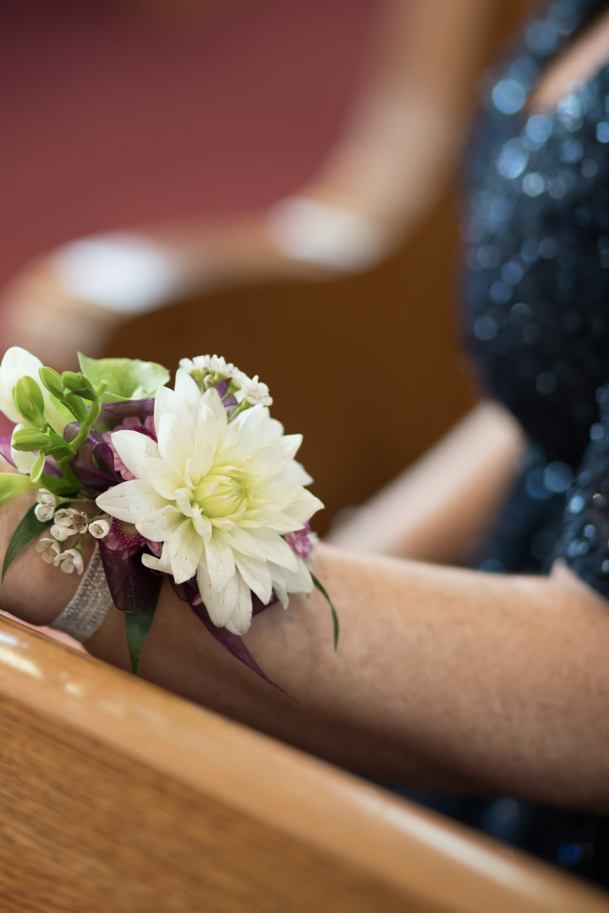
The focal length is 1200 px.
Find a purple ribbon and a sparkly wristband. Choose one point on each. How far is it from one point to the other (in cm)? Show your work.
Purple ribbon: pixel (224, 633), depth ≈ 37.0 cm
Sparkly wristband: pixel (87, 603), depth ≈ 37.4 cm
Offset across the image ≈ 4.4 cm
Depth offset = 37.4 - 37.0 = 0.4 cm
Straight-line distance = √(offset across the image² + depth offset²) = √(4.4² + 0.4²) = 4.4 cm
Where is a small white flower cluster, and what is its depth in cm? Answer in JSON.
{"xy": [231, 373], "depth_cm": 36.6}
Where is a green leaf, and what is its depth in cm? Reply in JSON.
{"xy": [140, 628], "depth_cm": 36.9}
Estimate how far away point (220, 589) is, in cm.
34.8
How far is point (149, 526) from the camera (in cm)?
34.2
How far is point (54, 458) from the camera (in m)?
0.358
